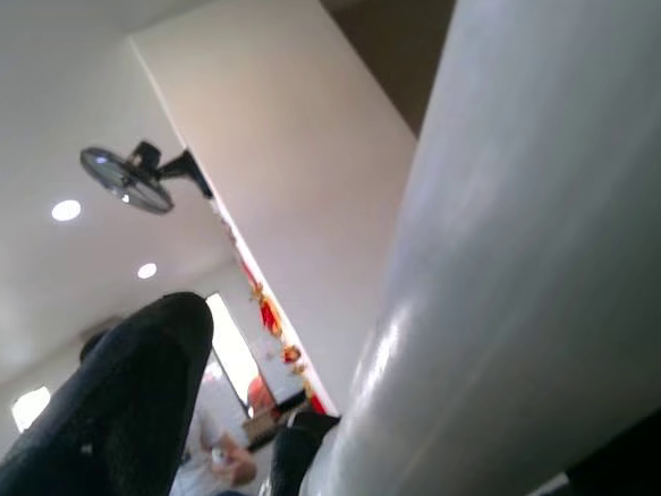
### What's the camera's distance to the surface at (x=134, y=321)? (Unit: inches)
3.0 in

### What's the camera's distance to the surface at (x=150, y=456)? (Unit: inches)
2.6 in

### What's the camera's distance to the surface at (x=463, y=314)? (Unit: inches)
4.6 in

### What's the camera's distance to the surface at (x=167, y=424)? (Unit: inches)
2.8 in

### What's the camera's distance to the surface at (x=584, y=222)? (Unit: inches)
3.4 in

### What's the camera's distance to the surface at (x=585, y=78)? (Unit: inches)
3.2 in

